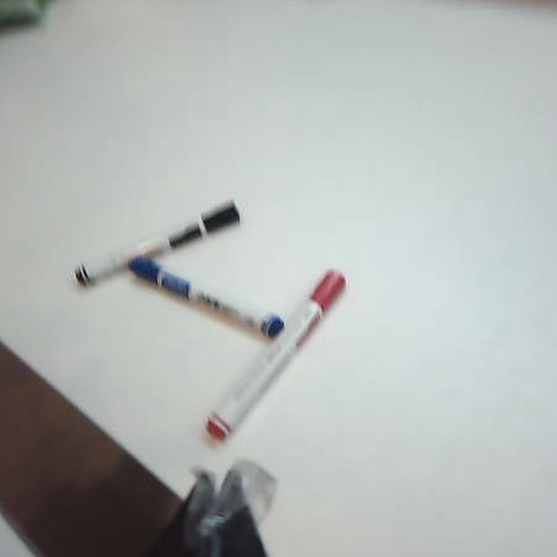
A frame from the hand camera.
**Question:** If this photo were mirrored by mistake, on which side of the red marker at <232, 411> would the blue marker at <147, 268> appear, right or left?
**Answer:** right

**Question:** If you listed the objects in the order a Hebrew reader scans a line, which comes first, the blue marker at <147, 268> or the red cap at <331, 284>?
**Answer:** the red cap

**Question:** To pan the camera from the red marker at <232, 411> toward the red cap at <331, 284>, which way should it not turn, right or left?
**Answer:** left

